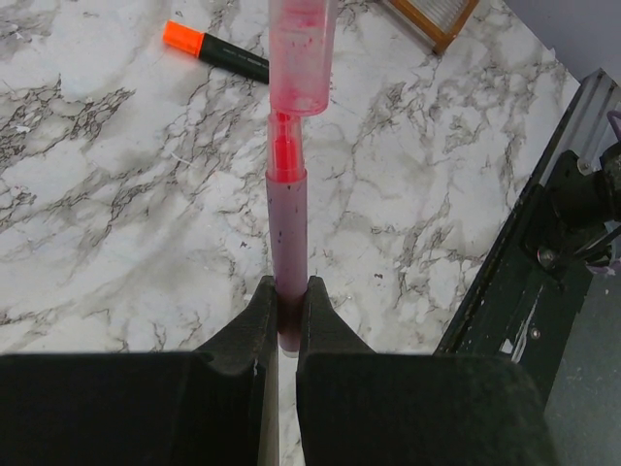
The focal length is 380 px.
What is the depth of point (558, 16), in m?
0.61
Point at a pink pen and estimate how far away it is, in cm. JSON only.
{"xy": [287, 233], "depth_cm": 10.7}
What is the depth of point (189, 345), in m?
0.30
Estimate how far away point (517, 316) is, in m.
0.43
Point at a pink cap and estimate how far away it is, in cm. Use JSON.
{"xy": [302, 53], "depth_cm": 7.3}
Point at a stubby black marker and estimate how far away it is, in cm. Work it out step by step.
Position in the image: (218, 57)
Edges: (211, 65), (223, 40)
Span in pixels = √((223 - 211)² + (65 - 40)²) = 28 px
Real span ≈ 2.7 cm
Depth = focal length · real span / span in pixels = 380 · 2.7 / 28 = 36.6 cm
